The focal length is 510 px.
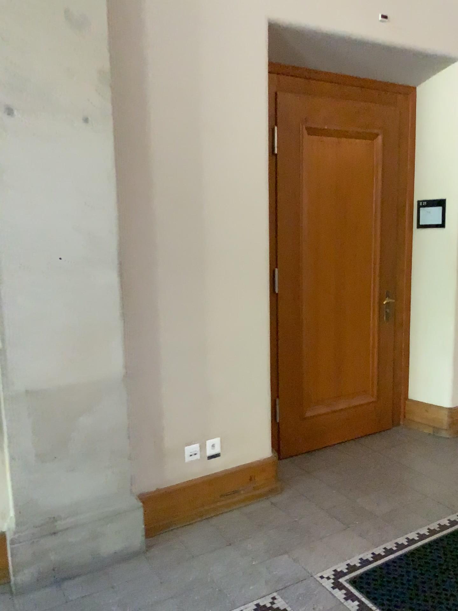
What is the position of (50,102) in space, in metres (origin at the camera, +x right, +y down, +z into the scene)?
(-0.74, -0.81, 2.12)

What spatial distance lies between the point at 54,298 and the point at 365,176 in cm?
235

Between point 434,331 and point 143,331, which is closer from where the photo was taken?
point 143,331

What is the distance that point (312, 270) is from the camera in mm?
3447

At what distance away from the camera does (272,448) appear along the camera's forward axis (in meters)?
3.06

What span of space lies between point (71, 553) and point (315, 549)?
1.15m

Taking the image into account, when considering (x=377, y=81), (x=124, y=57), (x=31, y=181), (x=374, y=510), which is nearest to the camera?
(x=31, y=181)

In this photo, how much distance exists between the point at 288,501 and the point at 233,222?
5.28 feet

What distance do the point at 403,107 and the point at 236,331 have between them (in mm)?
2106

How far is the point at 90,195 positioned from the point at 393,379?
8.86 ft

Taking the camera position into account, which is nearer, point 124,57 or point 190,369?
point 124,57

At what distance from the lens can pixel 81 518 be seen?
7.73 feet

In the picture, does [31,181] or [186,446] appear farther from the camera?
[186,446]

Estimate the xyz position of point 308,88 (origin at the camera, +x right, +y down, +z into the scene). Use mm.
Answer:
(509, -1343, 3273)

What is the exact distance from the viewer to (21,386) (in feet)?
7.19

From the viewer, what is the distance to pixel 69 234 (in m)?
2.22

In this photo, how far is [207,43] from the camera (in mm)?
2576

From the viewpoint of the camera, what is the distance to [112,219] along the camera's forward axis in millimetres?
2398

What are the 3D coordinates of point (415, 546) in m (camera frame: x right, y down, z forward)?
(0.91, 1.20, 2.49)

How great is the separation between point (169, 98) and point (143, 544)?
2204 mm

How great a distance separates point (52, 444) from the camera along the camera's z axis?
7.48ft

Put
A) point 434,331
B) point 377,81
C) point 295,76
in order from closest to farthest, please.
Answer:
point 295,76
point 377,81
point 434,331

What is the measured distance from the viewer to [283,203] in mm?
3285
